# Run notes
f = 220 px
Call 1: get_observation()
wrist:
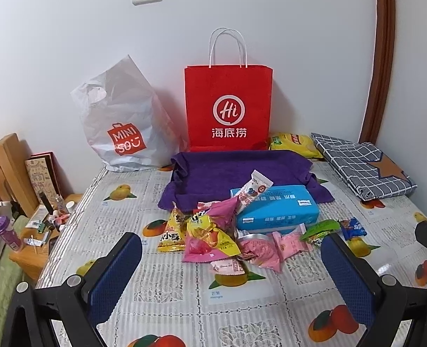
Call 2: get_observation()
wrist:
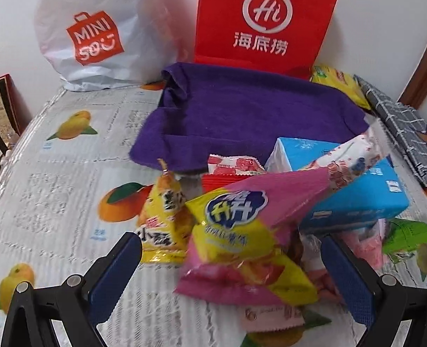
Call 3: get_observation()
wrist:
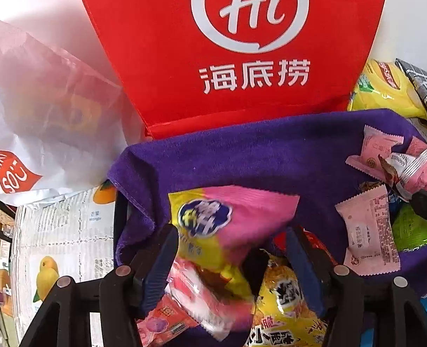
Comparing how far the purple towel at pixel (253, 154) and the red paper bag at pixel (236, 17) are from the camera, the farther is the purple towel.
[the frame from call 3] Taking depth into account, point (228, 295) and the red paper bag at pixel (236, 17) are 7.4 inches apart.
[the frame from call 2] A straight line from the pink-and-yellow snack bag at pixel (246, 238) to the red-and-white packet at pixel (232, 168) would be 4.3 inches long.
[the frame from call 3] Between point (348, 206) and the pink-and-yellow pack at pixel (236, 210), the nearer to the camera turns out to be the pink-and-yellow pack at pixel (236, 210).
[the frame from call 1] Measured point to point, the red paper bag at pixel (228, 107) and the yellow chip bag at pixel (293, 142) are 9.7 inches apart.
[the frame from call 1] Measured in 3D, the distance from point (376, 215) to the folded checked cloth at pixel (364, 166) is 9.0 inches.
